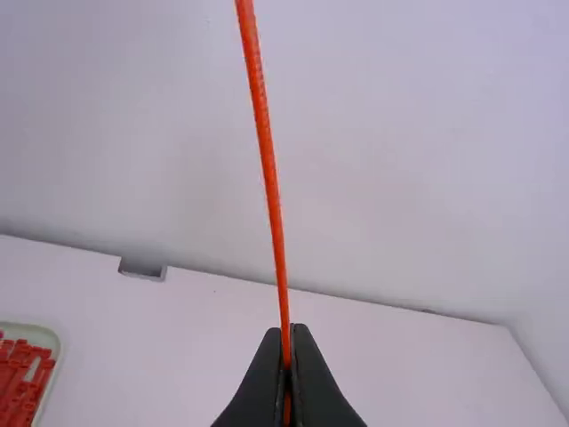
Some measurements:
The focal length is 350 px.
Q1. What distance is the point at (x=52, y=378) from the camera at? Answer in centimeters.
A1. 35.7 centimetres.

Q2. Work out whether the point at (x=372, y=382) or the point at (x=104, y=379) is the more distant one.
A2. The point at (x=372, y=382).

Q3. Say whether the point at (x=232, y=103) is located less than 70 centimetres from the camera that shot this. Return a boolean.
A3. True

Q4. What's the length of the vector from the point at (x=293, y=128) to the point at (x=540, y=165)? Answer in centimeters.
A4. 37.5 centimetres.

Q5. Is the point at (x=540, y=165) out past 120 centimetres from the camera? Return a boolean.
A5. False

Q6. Find the depth of the point at (x=501, y=178). Answer in centimeters.
A6. 51.6 centimetres.

Q7. I need to know if the point at (x=293, y=128) is closer than 99 centimetres to the camera. Return a boolean.
A7. True

